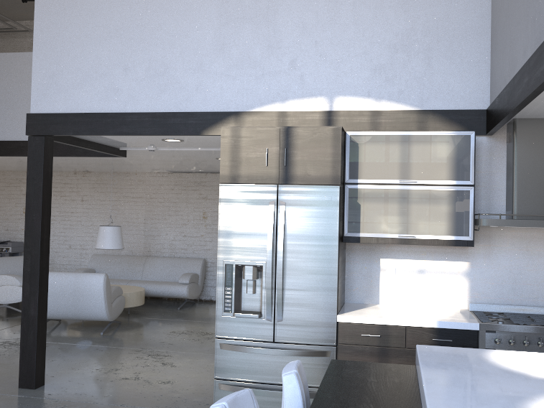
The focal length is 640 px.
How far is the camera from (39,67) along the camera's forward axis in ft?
18.2

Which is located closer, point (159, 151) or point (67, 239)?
point (159, 151)

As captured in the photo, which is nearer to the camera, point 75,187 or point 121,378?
point 121,378

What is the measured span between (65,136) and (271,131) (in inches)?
101

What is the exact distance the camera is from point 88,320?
9.00 m

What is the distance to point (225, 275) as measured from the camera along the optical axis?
4.49 m

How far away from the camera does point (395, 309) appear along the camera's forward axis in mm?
4726

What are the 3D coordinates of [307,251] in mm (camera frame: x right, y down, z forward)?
(240, 322, 4380)

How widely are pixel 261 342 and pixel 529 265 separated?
207cm

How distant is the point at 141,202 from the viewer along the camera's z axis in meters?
11.6

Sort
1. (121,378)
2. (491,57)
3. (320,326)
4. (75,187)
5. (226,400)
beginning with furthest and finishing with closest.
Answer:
(75,187) > (121,378) > (491,57) > (320,326) > (226,400)

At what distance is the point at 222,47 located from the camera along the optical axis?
524 centimetres

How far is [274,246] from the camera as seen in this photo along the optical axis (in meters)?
4.42

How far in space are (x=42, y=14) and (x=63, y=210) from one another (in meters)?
6.83

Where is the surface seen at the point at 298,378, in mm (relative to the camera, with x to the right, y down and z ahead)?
(103, 684, 2506)

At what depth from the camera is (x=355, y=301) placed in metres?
5.00

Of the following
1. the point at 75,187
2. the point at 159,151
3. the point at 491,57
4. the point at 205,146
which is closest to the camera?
the point at 491,57

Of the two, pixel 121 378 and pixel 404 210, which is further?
pixel 121 378

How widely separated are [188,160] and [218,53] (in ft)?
11.9

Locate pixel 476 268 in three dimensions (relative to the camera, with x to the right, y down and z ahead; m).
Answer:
(1.54, 0.48, 4.84)

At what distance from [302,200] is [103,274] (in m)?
4.28

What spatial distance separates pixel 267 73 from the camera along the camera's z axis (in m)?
5.16

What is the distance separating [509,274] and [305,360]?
5.51 ft
